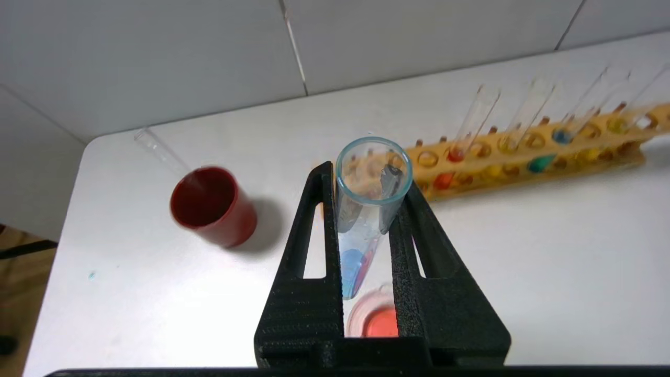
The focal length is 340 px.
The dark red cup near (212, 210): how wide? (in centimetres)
Around 7.9 centimetres, I'd say.
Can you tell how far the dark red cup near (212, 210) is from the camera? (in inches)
About 18.1 inches.
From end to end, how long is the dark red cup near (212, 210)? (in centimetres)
Maybe 11.1 centimetres.
